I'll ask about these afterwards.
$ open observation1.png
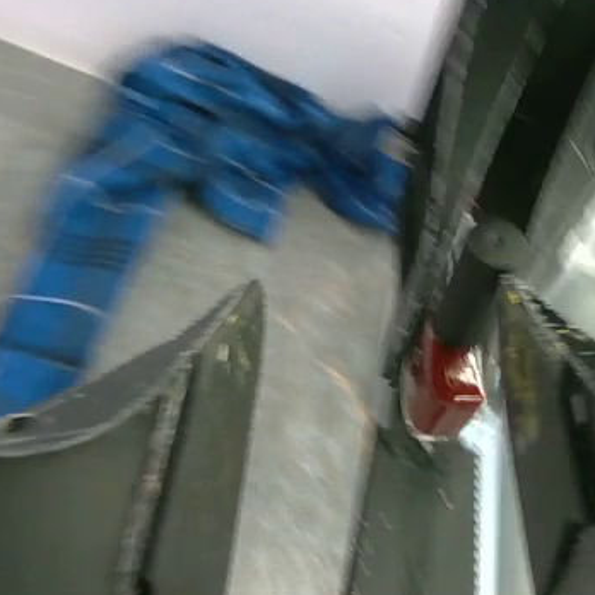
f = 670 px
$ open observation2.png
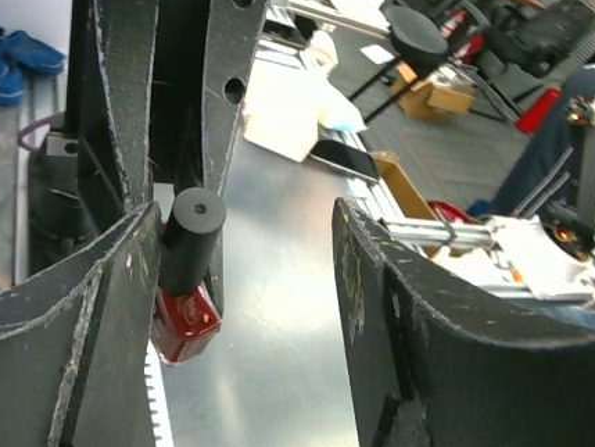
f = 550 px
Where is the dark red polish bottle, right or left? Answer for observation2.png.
left
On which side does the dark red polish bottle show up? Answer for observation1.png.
right
